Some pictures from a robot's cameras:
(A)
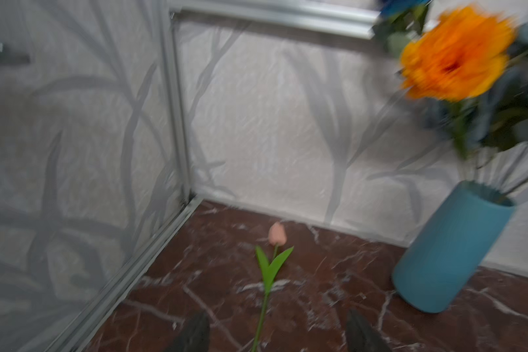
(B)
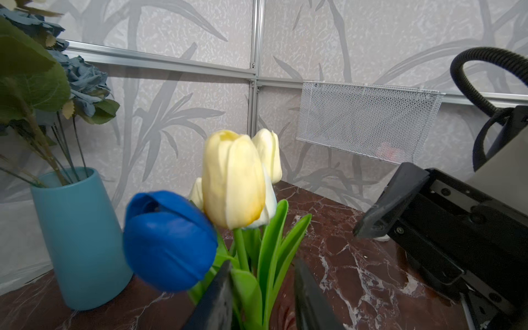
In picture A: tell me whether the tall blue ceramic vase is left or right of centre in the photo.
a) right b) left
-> a) right
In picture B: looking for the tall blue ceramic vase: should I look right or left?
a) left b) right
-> a) left
